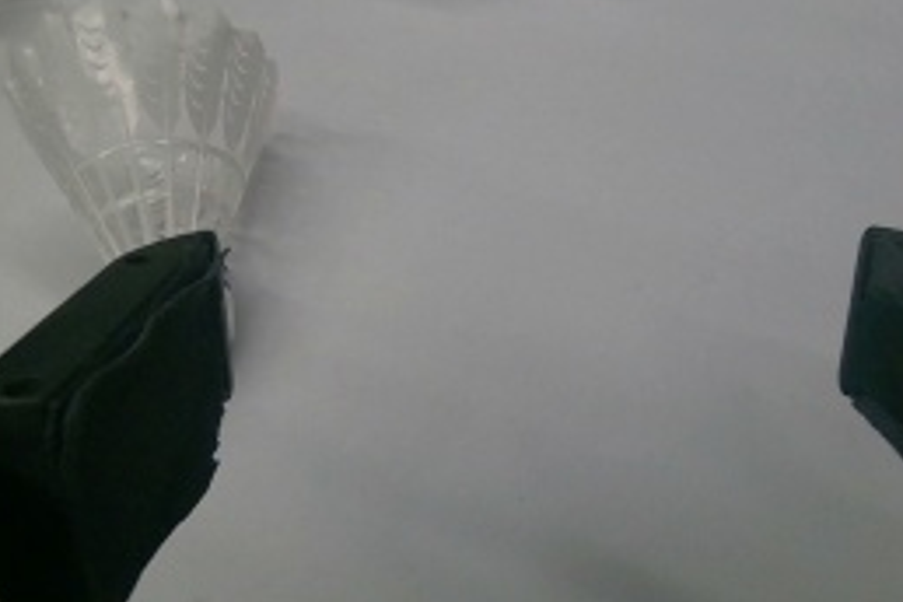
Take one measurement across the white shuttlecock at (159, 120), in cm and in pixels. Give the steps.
Real size ≈ 5.4 cm
Edges: (33, 140), (271, 103)
Size in the image = sqrt((271 - 33)^2 + (140 - 103)^2) = 241 px
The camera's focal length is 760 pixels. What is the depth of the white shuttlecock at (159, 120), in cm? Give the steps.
Distance = focal length * real size / size in the image = 760 * 5.4 / 241 = 17.0 cm
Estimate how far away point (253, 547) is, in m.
0.142
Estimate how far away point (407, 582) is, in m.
0.134
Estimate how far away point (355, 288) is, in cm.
18.0
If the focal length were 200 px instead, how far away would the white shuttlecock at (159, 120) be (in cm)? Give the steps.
Distance = focal length * real size / size in the image = 200 * 5.4 / 241 = 4.5 cm
